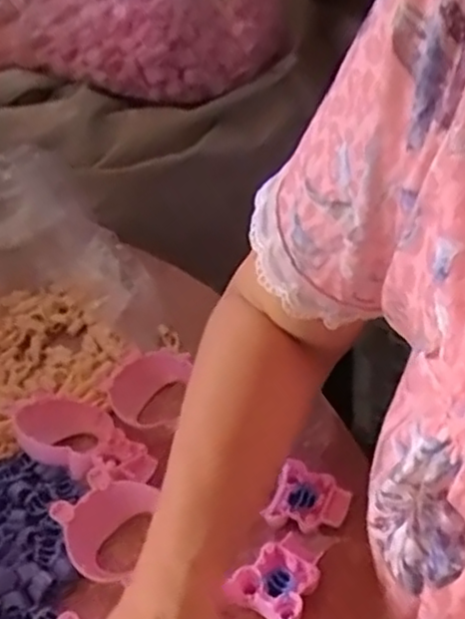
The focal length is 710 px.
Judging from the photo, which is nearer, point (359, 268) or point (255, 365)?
point (359, 268)

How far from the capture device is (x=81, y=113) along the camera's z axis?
71.7 centimetres

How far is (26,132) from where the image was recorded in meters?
0.712

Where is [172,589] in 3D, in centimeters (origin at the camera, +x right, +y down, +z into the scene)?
(-2.5, 11.5, 28.2)

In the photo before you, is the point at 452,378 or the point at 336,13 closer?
the point at 452,378

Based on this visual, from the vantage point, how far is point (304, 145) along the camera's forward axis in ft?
1.103

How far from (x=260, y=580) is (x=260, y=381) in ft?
0.371

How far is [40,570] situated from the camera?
1.329ft

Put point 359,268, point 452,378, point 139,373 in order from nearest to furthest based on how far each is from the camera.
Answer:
point 452,378 < point 359,268 < point 139,373

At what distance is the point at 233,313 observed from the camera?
419 millimetres

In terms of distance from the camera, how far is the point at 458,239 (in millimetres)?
231

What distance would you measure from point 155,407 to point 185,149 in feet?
1.050

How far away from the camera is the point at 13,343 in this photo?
0.564 metres

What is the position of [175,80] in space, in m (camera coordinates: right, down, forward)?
(-0.052, -0.217, 0.729)

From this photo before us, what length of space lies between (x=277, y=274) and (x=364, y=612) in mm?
193

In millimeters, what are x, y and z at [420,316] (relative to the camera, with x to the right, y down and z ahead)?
(69, 3, 256)

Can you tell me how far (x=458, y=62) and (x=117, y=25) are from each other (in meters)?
0.546

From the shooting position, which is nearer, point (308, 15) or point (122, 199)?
point (122, 199)

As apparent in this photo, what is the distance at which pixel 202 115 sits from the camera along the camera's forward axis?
740 millimetres

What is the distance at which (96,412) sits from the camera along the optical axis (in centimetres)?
49.3

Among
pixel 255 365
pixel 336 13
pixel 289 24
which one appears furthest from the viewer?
pixel 336 13

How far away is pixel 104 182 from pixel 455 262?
1.700 feet

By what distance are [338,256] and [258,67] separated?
1.669ft
